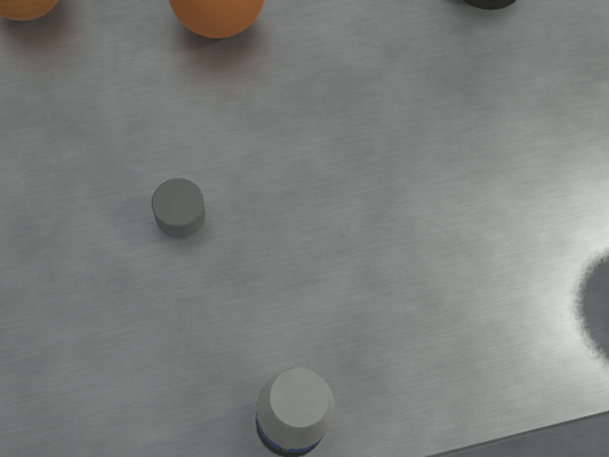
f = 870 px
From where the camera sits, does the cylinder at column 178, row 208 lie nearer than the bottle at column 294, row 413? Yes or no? no
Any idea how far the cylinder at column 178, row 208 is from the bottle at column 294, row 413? around 180 mm
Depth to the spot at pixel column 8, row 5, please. around 594 mm
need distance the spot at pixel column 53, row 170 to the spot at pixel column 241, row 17 around 167 mm
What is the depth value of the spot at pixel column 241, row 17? around 599 mm
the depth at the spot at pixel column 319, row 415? around 442 mm
